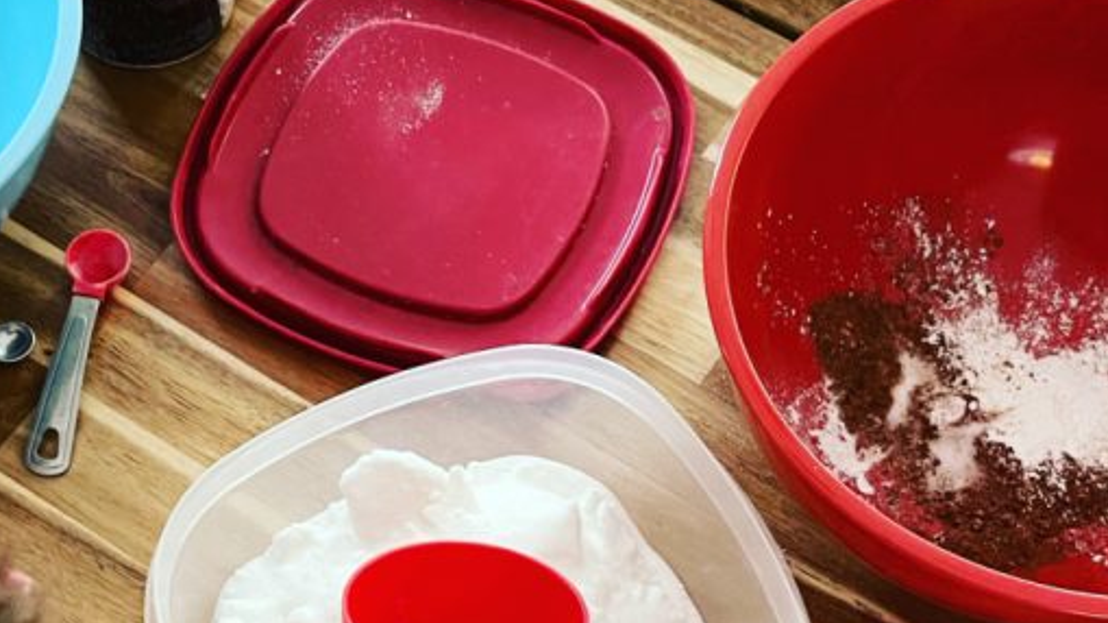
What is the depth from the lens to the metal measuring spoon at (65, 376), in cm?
83.7
